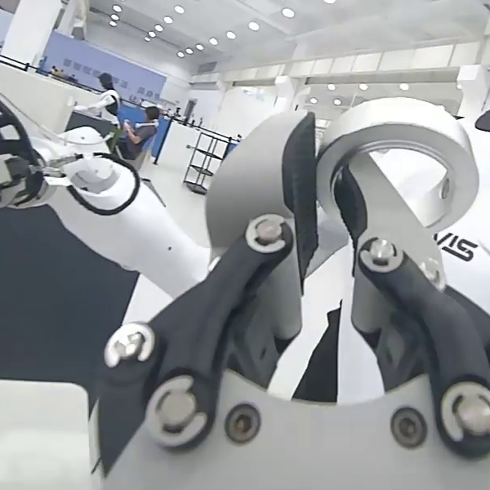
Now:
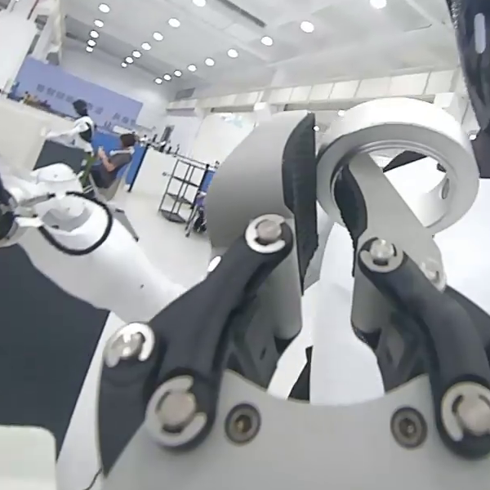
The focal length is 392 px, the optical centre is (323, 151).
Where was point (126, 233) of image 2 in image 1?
[154, 198]
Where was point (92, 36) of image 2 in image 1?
[115, 10]
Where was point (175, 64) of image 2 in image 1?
[197, 37]
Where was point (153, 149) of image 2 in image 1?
[177, 122]
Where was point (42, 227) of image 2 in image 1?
[70, 187]
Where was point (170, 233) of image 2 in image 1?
[195, 203]
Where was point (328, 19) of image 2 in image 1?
out of view
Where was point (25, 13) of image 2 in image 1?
out of view
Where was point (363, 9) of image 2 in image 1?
out of view
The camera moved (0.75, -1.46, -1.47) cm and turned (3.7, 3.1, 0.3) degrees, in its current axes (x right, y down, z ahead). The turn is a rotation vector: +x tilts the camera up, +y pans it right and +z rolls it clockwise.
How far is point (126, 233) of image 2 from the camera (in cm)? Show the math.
Match in image 1: (154, 198)
Lens distortion: small
With the camera's turn undone = (154, 198) rotated by (-3.7, -3.1, -0.3) degrees = (127, 226)
Shift in y = 226 − 233 = -7 px, too small to triangulate
Depth ≈ 54.9 cm
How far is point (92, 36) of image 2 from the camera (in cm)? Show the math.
Match in image 1: (115, 10)
Lens distortion: too large to triangulate
Depth ≈ 733.3 cm
